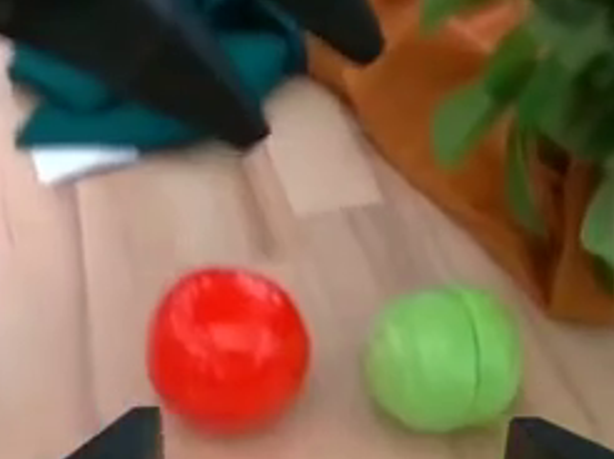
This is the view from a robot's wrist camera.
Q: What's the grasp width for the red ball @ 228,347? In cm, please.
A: roughly 5.2 centimetres
